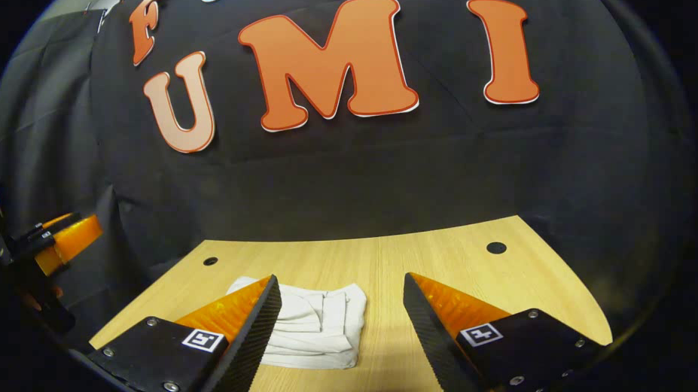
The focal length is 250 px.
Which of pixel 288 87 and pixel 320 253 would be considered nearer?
pixel 288 87

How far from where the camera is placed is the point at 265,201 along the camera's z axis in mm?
642

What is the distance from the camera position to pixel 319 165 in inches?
22.38

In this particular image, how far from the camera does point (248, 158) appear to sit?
570 millimetres

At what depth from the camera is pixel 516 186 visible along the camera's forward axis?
1.825ft

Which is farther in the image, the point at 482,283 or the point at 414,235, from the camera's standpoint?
the point at 414,235

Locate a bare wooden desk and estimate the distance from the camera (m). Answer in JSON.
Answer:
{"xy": [394, 259], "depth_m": 0.571}

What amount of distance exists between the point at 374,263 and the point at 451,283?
0.643ft

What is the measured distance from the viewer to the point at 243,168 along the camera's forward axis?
58.7 cm

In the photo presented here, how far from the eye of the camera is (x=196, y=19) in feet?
1.13

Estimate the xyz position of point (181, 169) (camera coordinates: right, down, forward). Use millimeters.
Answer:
(-506, -80, 601)

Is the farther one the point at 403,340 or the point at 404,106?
the point at 404,106

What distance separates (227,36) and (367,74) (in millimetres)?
352

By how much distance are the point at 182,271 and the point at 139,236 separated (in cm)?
22.3

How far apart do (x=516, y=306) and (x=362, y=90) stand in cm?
58.2

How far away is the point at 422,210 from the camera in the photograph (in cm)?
62.0

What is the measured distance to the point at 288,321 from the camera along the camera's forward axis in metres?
0.39

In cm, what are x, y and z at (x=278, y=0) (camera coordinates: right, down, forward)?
(-14.6, -47.3, 33.4)
